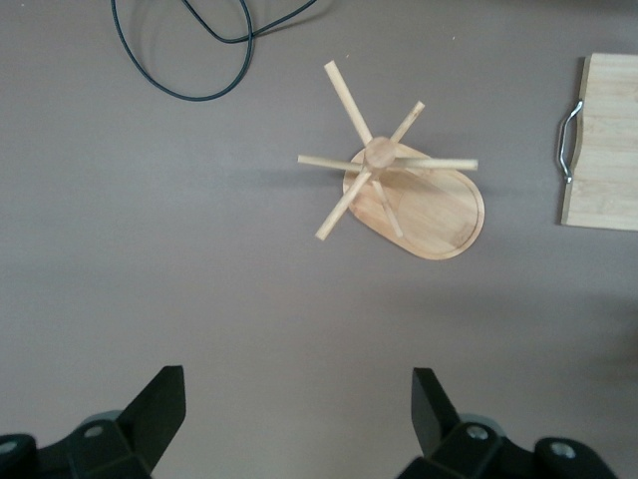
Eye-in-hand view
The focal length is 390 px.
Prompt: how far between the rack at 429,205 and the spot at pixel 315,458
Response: 454 millimeters.

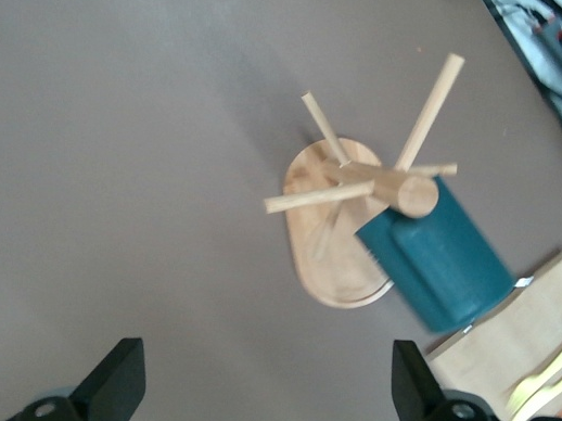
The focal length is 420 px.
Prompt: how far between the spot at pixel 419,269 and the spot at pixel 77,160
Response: 413 millimeters.

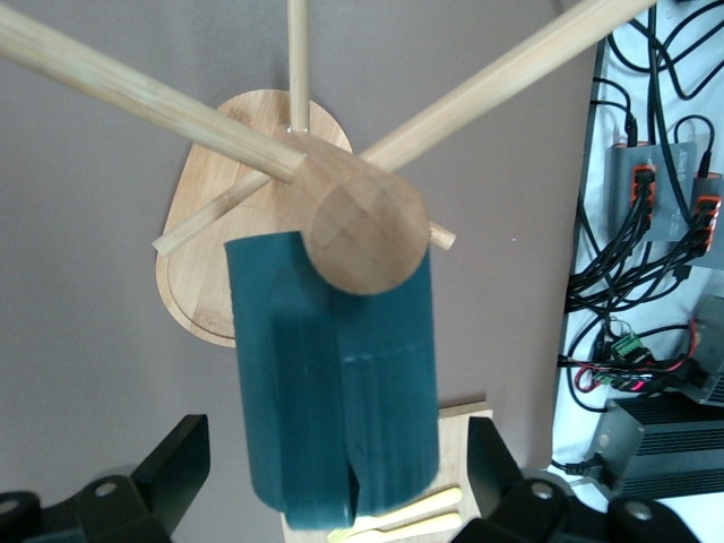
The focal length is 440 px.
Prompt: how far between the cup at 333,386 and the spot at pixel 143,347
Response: 319 millimeters.

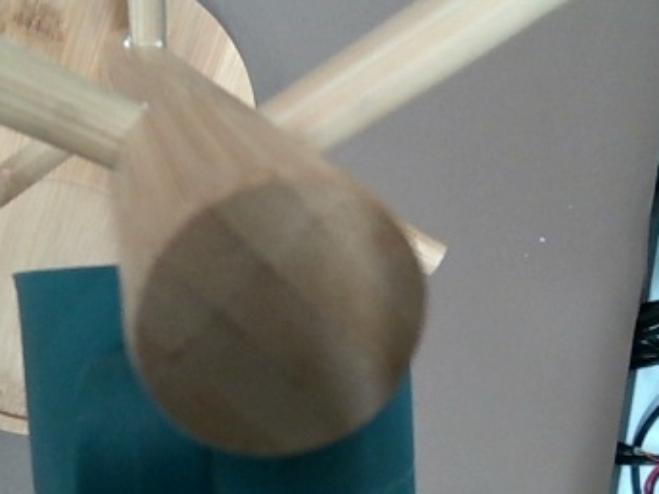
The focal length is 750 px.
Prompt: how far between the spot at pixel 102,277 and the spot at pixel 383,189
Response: 273 millimeters.

